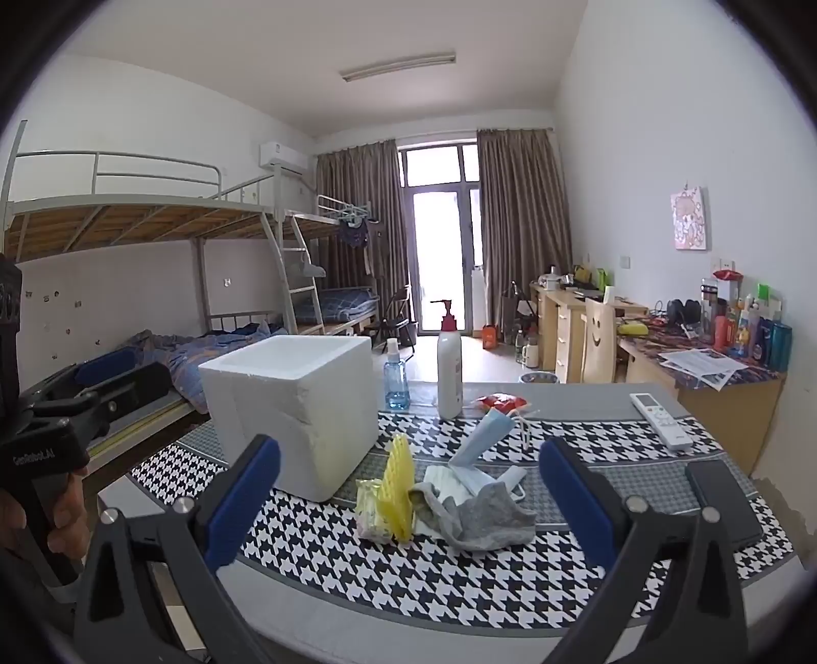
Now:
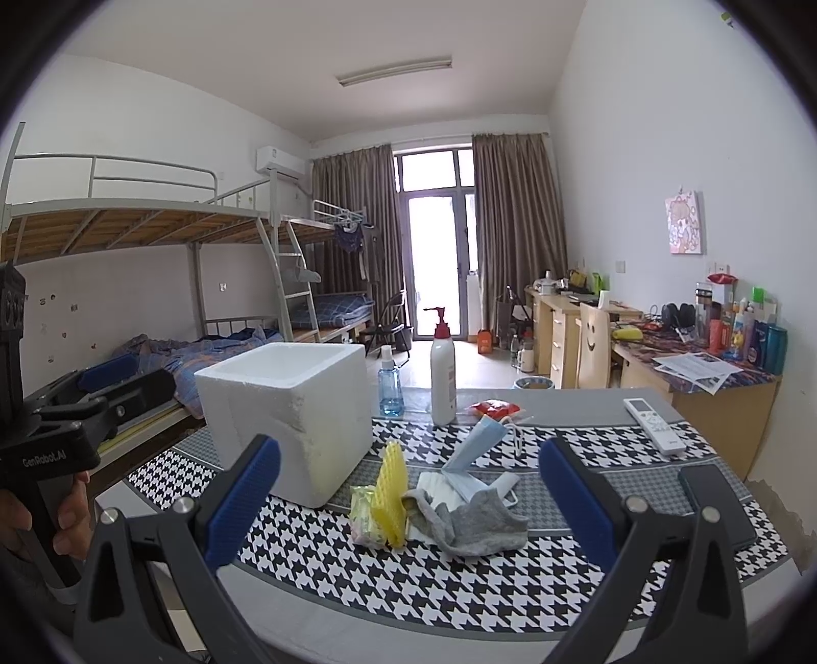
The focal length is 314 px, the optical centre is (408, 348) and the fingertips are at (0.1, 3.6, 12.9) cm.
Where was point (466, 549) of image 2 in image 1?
[474, 544]
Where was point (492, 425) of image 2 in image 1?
[499, 418]
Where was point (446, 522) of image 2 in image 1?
[453, 516]
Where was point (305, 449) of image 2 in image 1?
[311, 441]
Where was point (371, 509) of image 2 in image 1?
[377, 503]
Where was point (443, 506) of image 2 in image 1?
[451, 500]
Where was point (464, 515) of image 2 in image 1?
[472, 509]
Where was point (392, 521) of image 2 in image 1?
[399, 515]
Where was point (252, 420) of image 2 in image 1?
[257, 413]
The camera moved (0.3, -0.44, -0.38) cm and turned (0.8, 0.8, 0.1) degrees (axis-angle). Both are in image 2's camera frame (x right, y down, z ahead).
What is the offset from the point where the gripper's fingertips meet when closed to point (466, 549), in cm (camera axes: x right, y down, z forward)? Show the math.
Match in image 1: (474, 544)
Lens distortion: too large to triangulate
Depth ≈ 24.5 cm
Right of the camera ≈ 5.4 cm
Down from the camera ≈ 18.8 cm
Offset = (right, down, depth) - fingertips = (5.4, 18.8, 24.5) - (0.1, 3.6, 12.9) = (5.3, 15.2, 11.6) cm
Between the fingers? no
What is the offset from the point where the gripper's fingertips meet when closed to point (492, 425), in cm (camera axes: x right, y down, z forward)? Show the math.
Match in image 1: (499, 418)
Lens distortion: small
Corrected for the turn = (499, 418) rotated by (-0.8, -0.8, -0.1) degrees = (495, 422)
Disparity in x = 495 - 492 = 3 px, too small to triangulate
Depth ≈ 36.1 cm
Right of the camera ≈ 10.1 cm
Down from the camera ≈ 9.3 cm
Offset = (right, down, depth) - fingertips = (10.1, 9.3, 36.1) - (0.1, 3.6, 12.9) = (10.0, 5.7, 23.2) cm
Between the fingers? no
